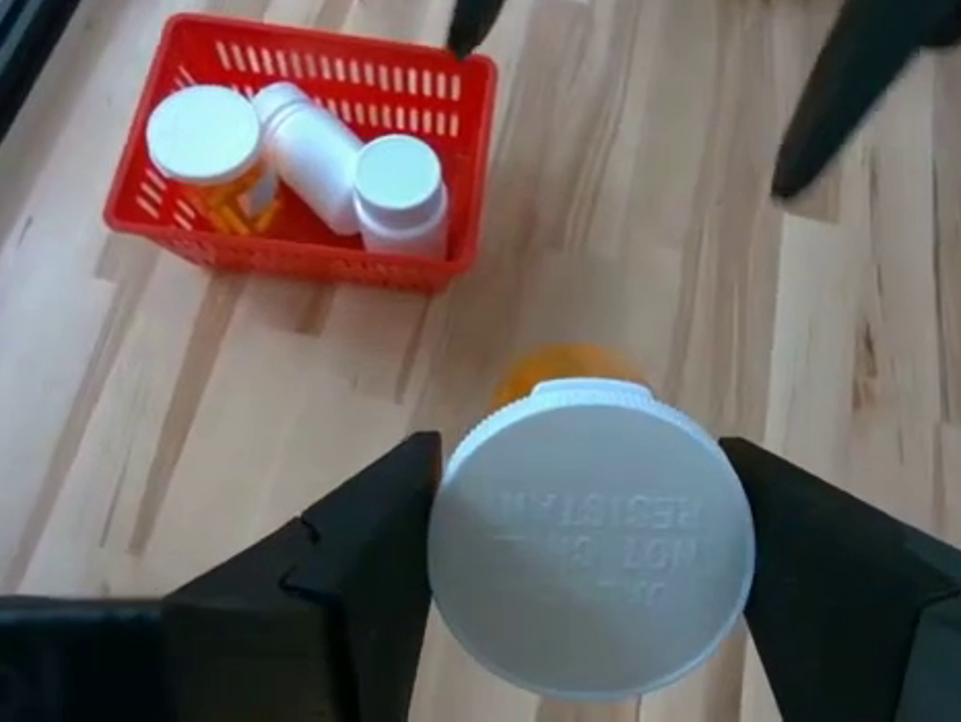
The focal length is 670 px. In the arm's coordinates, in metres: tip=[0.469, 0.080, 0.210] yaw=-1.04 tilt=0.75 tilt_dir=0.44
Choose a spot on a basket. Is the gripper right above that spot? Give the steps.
Basket: pixel (295, 248)
Spot straight below the gripper: (589, 473)
Offset right in the image ≈ -0.099 m
Offset up in the image ≈ 0.131 m
Image right, in the arm's axes = (cos(yaw), sin(yaw)) = (cos(-1.04), sin(-1.04)) = (0.506, -0.862)
Image up, in the arm's axes = (-sin(yaw), cos(yaw)) = (0.862, 0.506)
Move = offset right × image right + offset up × image up = -0.099 × (0.506, -0.862) + 0.131 × (0.862, 0.506) = (0.063, 0.152) m
Target = tip + move = (0.469, 0.080) + (0.063, 0.152) = (0.532, 0.232) m
Length of the move = √(0.063² + 0.152²) = 0.165 m
Lined up (within 0.02 m)? 0.165 ≥ 0.02, so no
